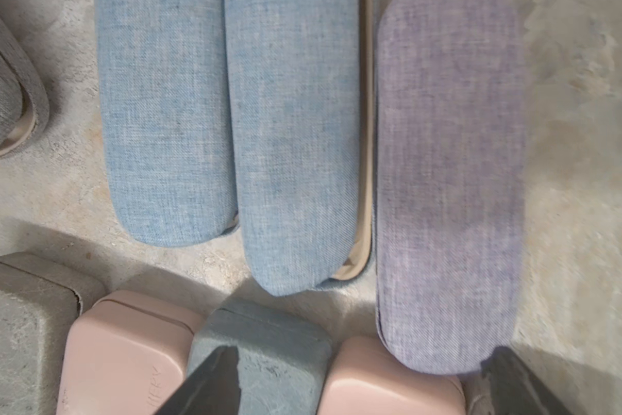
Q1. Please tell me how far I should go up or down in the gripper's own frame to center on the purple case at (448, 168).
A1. up by 2.3cm

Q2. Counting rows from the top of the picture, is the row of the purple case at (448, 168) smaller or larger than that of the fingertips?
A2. smaller

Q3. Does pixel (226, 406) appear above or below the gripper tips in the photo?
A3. below

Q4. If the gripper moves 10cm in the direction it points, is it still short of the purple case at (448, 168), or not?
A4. no

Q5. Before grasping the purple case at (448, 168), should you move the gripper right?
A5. yes

